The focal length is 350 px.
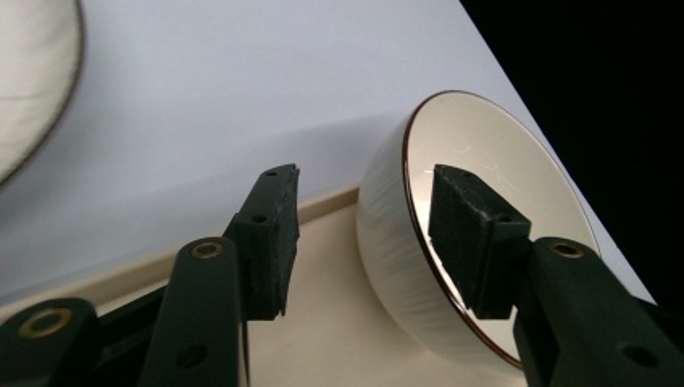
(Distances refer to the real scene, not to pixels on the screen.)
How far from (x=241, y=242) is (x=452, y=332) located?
0.240 ft

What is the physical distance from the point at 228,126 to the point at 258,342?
0.096 meters

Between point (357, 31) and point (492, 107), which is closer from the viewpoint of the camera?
point (492, 107)

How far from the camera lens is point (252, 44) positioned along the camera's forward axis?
191 millimetres

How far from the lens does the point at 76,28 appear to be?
4.59 inches

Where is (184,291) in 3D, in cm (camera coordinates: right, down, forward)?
(-2.7, 1.7, 6.1)

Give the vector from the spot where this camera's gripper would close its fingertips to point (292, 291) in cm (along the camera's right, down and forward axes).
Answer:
(-3.0, 3.3, 3.3)

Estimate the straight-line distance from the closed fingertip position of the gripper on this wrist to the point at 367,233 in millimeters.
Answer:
21

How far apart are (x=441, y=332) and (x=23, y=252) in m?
0.134

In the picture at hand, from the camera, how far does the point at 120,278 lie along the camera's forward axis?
108mm

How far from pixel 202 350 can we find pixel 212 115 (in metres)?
0.132

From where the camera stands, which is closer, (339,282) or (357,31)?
(339,282)

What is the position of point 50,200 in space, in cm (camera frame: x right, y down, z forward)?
(-9.8, 0.2, 11.6)

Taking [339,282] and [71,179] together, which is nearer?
[71,179]

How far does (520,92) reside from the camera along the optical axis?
40.6cm

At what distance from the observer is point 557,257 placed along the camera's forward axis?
70 mm

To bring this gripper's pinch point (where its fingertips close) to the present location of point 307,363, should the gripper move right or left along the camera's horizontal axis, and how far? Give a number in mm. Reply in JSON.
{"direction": "left", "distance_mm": 23}

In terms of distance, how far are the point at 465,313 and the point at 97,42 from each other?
0.175 metres

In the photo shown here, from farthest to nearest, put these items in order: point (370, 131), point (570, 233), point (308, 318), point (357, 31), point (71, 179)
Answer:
point (357, 31) → point (370, 131) → point (570, 233) → point (308, 318) → point (71, 179)

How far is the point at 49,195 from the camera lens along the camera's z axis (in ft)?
0.383

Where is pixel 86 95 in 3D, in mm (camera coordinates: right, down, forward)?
(-99, -38, 135)

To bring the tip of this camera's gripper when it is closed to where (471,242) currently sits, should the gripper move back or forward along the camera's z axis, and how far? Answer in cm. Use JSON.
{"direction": "back", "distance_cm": 2.9}

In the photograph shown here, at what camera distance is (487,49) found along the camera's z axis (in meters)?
0.361

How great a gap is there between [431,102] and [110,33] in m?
0.140

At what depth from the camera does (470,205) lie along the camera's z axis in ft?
0.278

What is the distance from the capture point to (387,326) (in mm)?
165

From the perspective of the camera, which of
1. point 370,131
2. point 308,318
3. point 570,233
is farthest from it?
point 370,131
